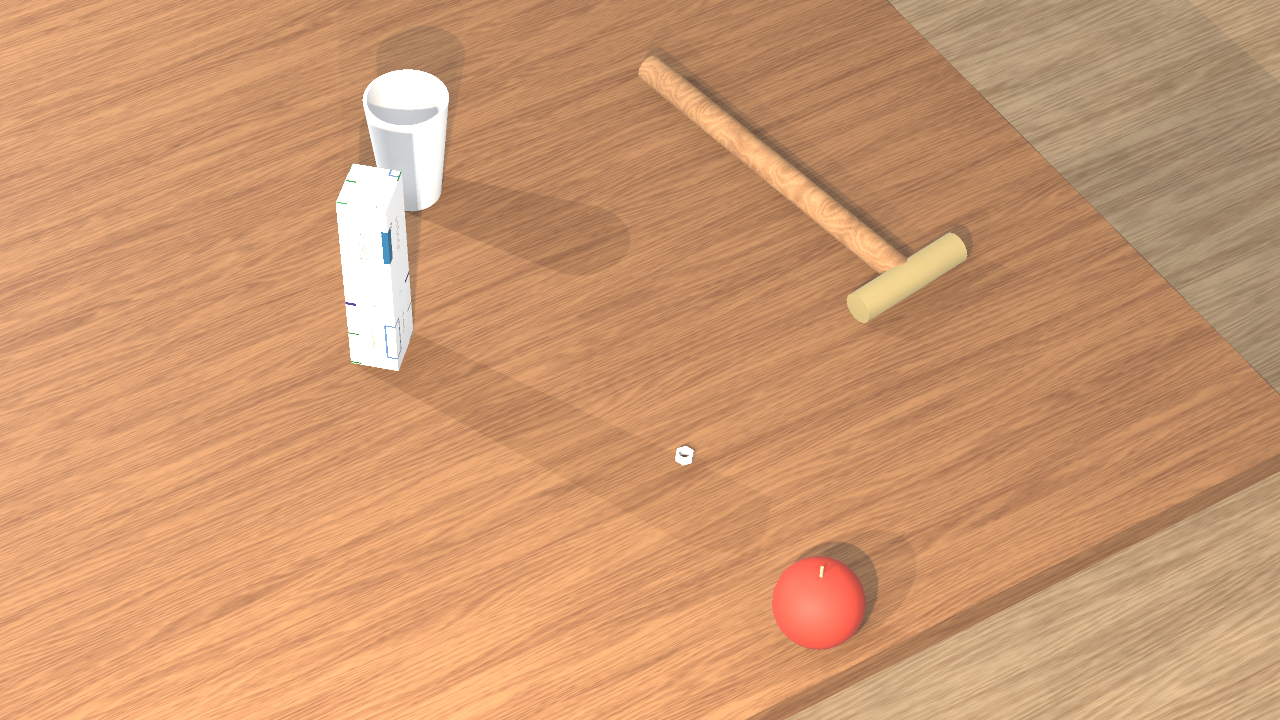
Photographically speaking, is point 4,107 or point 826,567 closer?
point 826,567

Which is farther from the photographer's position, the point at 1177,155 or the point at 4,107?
the point at 1177,155

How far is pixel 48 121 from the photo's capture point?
249.6cm

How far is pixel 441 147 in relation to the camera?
94.01 inches

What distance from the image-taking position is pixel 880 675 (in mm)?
2895

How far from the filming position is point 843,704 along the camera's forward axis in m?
2.871

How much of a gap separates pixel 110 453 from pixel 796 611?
0.559 metres

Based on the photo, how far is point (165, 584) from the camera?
215.9 centimetres

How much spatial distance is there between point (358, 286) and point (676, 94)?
39.7 cm

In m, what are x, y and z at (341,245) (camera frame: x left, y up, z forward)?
(0.228, 0.088, 2.211)

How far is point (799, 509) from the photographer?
87.15 inches

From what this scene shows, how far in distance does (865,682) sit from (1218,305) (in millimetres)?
672

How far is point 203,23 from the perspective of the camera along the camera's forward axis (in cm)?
258.4

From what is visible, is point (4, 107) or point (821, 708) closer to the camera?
point (4, 107)

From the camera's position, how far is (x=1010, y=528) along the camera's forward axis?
7.228 feet

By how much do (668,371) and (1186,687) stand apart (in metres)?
0.844

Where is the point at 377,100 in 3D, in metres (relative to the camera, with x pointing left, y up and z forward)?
(0.217, 0.215, 2.389)
